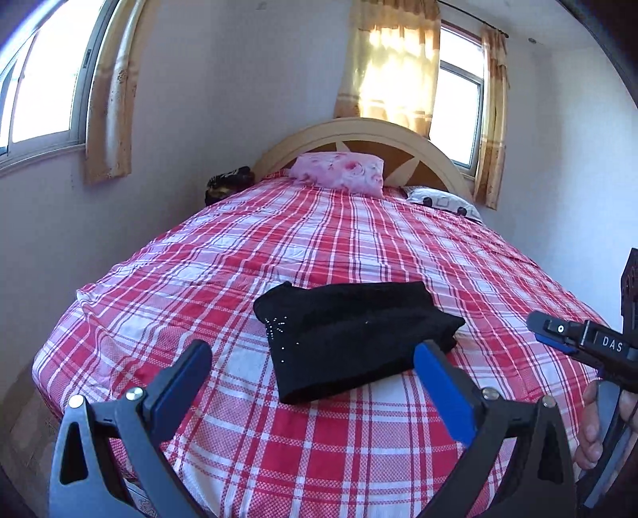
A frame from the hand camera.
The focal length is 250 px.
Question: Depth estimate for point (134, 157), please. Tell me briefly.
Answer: Somewhere near 97.8 cm.

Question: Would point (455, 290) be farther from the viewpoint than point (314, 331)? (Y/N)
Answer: Y

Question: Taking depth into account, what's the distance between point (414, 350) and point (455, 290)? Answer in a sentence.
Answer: It's about 29.1 cm.

